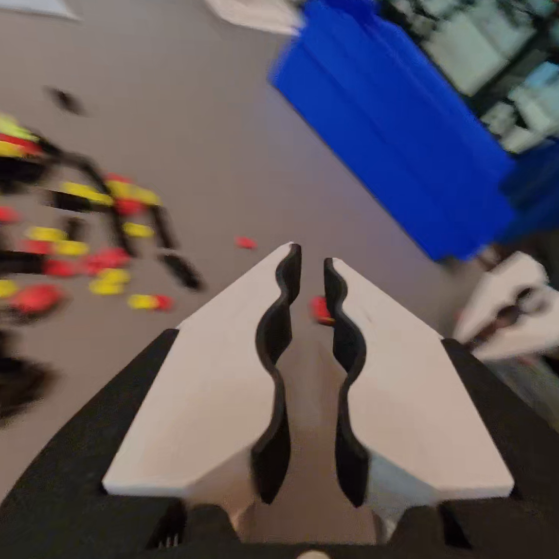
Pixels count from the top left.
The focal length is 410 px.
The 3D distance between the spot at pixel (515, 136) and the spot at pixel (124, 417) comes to 352.3 centimetres.
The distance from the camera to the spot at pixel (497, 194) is 38.7 centimetres.
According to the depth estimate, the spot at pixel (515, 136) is 292.4 centimetres from the camera.
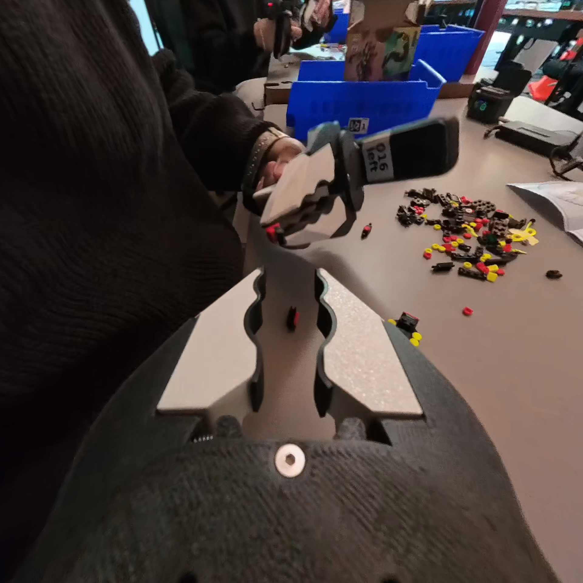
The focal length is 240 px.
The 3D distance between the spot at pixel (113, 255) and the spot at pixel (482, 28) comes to 114.6 centimetres.
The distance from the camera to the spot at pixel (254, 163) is 28.9 centimetres.
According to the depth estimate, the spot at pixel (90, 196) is 16.5 centimetres from the camera.
